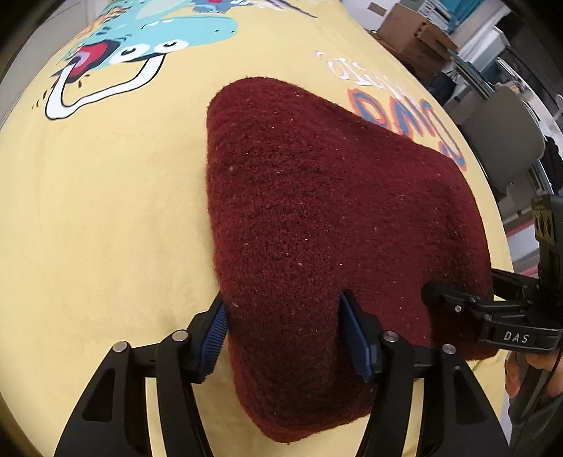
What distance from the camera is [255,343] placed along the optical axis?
101mm

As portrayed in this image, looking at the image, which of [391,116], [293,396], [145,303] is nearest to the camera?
[293,396]

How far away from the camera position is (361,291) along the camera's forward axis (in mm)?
127

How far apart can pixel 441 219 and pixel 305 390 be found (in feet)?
0.558

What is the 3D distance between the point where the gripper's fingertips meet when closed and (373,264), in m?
0.061

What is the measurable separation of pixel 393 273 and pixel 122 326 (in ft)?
0.714

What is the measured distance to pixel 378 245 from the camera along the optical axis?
5.48 inches

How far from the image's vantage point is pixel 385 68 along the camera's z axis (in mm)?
442

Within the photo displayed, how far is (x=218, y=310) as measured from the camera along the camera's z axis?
0.100 meters

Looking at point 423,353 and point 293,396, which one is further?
point 293,396

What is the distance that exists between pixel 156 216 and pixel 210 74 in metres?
0.223

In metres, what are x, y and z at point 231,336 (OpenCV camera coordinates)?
(-0.029, 0.056, 0.109)

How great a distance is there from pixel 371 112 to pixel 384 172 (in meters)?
0.213

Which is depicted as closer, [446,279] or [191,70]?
[446,279]

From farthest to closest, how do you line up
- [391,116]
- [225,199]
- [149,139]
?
[391,116]
[149,139]
[225,199]

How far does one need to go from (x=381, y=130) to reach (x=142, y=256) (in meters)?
0.237

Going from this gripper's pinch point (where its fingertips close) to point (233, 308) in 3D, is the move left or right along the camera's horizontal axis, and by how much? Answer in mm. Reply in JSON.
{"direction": "left", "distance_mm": 26}

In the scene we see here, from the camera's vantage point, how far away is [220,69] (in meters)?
0.243

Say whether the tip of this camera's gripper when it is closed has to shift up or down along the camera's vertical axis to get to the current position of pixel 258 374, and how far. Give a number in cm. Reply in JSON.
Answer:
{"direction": "down", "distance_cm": 3.8}

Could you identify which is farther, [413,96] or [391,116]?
[413,96]

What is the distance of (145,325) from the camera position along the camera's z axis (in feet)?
0.461

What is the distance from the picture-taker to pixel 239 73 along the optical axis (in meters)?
0.248

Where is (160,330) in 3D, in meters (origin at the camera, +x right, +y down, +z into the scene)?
(-0.099, 0.076, 0.143)

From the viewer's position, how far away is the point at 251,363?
10.0 centimetres

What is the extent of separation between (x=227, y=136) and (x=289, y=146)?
0.133 ft

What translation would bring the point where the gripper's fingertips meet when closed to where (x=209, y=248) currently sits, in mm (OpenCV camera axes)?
(-61, -25, 41)

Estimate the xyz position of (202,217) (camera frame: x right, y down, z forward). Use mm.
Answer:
(-70, -16, 177)
